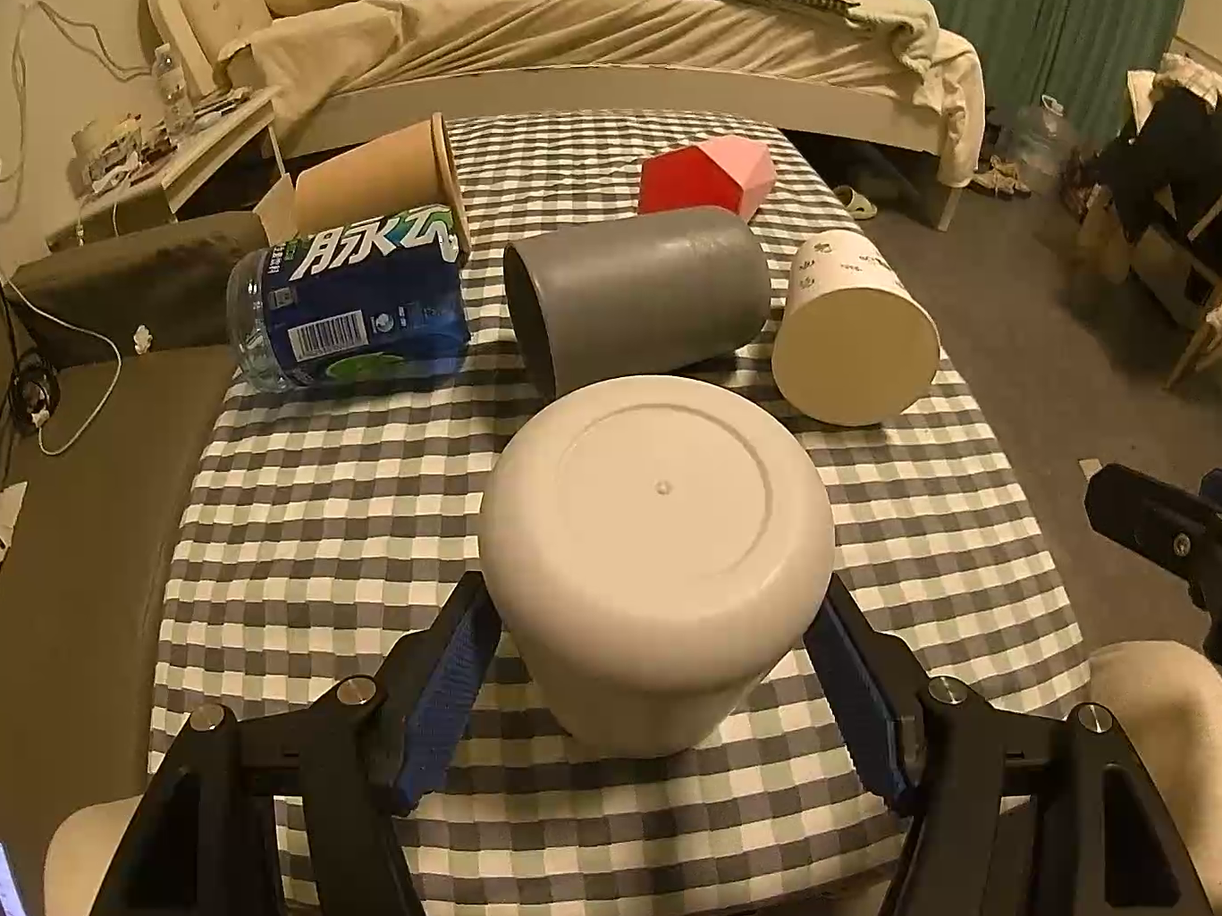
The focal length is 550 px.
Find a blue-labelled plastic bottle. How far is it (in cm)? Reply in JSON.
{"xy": [354, 308], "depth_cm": 19.9}
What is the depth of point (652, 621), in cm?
8.1
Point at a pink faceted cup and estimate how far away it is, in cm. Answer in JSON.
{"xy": [707, 179], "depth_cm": 27.3}
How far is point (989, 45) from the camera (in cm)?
202.7
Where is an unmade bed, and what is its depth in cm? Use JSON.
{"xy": [600, 27], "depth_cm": 93.9}
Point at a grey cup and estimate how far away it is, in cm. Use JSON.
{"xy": [640, 304], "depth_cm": 19.8}
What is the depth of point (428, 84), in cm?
95.7
